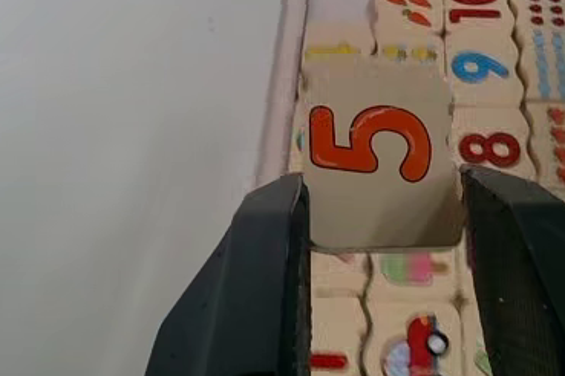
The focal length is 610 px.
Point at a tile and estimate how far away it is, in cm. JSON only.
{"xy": [412, 352], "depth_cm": 17.0}
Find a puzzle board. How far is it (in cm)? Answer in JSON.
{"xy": [507, 31], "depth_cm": 23.8}
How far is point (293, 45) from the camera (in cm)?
24.0
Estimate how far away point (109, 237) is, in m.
0.197
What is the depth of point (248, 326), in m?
0.062
